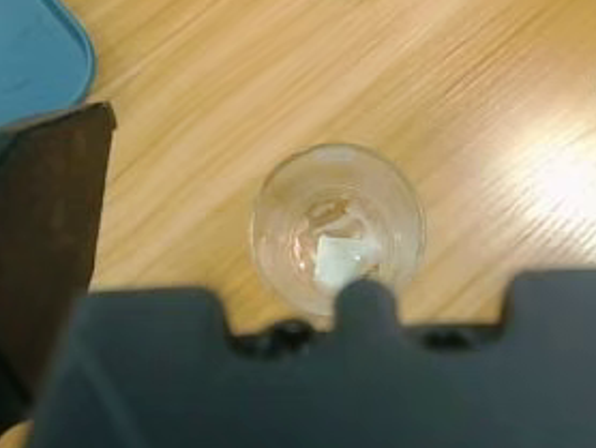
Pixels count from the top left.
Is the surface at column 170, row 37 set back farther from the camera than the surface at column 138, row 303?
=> yes
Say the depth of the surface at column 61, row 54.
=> 35.9 cm
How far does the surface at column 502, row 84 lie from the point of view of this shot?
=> 34.2 cm
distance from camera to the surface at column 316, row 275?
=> 33.6 cm
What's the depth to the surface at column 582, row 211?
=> 33.1 cm
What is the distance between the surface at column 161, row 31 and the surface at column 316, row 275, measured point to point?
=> 16.2 cm
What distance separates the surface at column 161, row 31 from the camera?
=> 35.8 cm
